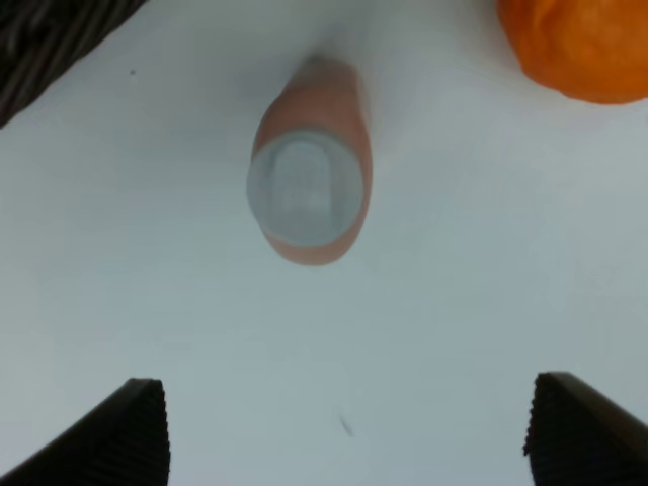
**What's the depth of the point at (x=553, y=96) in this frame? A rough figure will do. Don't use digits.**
twenty-four centimetres

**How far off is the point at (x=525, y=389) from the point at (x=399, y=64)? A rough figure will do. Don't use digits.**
sixteen centimetres

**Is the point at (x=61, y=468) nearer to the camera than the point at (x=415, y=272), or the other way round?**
the point at (x=61, y=468)

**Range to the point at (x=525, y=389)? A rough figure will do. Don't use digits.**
twenty-eight centimetres

